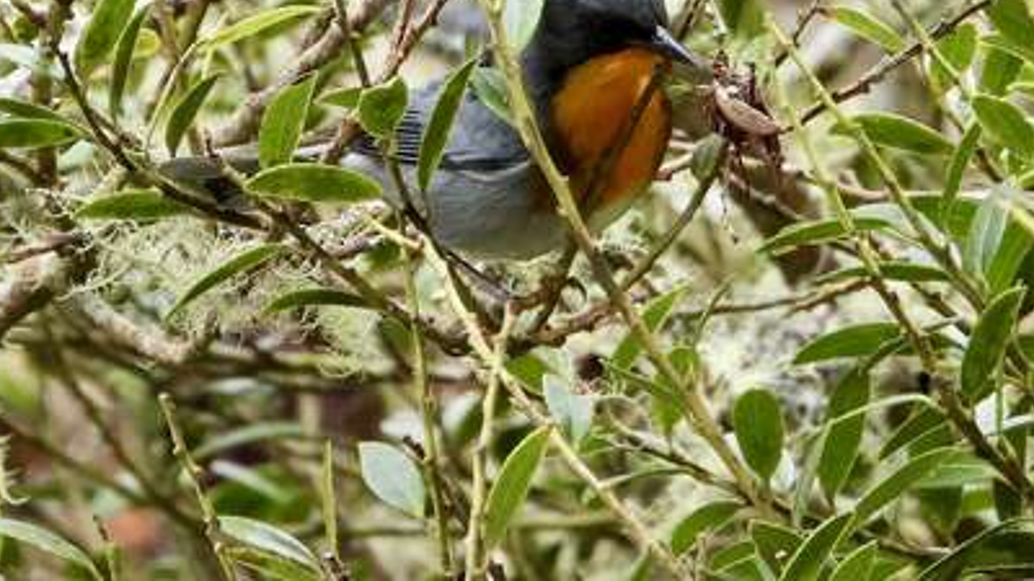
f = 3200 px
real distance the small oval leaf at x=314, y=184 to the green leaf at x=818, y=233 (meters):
0.102
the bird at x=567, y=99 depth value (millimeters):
833
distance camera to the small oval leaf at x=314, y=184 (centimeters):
64.3
